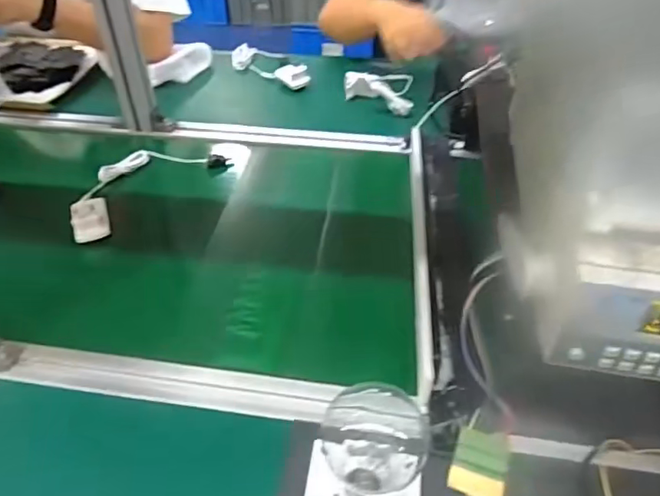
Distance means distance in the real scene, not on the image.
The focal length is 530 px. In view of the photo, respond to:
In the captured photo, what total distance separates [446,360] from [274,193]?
383 mm

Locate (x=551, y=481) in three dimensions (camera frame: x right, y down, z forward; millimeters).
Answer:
(176, 184, 443)

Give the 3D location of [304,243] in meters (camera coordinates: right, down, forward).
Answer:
(-0.035, -0.008, 0.729)

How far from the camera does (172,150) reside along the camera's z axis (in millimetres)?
918

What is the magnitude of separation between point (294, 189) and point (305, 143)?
92 millimetres

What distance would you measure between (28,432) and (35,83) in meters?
0.685

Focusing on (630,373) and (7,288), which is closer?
(630,373)

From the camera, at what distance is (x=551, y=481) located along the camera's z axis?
44.2cm

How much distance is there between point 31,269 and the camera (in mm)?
624

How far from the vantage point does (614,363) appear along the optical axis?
37.6cm

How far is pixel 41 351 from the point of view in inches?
21.65

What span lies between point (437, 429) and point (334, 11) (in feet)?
2.623

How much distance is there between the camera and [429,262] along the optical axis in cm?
56.3

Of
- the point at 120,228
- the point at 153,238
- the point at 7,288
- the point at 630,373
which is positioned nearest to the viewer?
the point at 630,373

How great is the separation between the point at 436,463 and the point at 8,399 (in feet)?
1.292

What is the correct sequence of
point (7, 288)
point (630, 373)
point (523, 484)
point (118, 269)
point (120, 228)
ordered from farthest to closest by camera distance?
point (120, 228), point (118, 269), point (7, 288), point (523, 484), point (630, 373)

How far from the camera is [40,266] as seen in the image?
63.1cm

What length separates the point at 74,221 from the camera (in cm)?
64.1

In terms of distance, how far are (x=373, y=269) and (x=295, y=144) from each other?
1.035 feet

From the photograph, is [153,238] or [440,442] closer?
[440,442]

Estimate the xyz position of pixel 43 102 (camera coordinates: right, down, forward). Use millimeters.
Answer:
(-498, -254, 908)

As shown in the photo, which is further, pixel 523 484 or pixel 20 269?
pixel 20 269

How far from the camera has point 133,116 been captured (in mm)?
821
